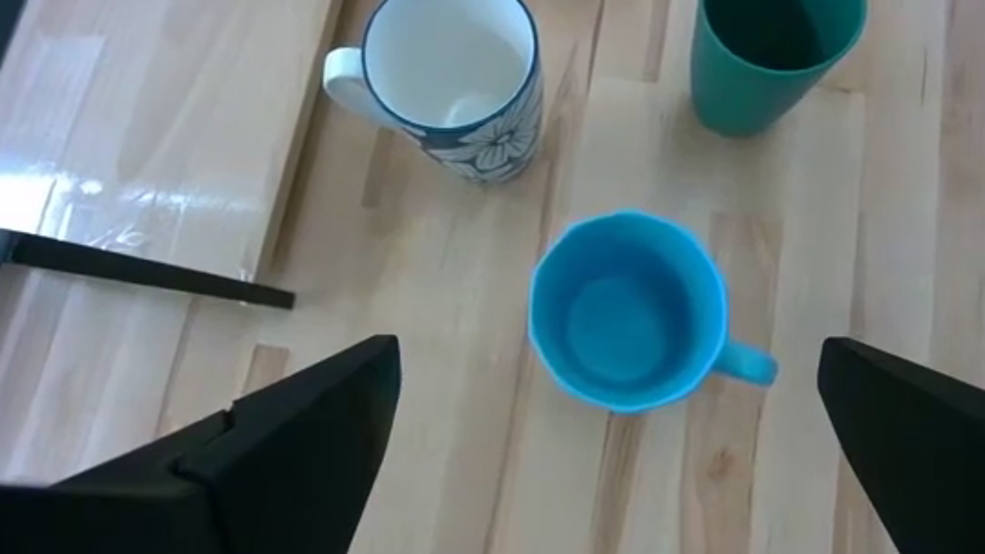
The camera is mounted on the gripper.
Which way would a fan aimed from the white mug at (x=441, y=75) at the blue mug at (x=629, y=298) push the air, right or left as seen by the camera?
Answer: right
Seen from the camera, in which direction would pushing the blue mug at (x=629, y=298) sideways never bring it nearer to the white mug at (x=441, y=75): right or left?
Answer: right
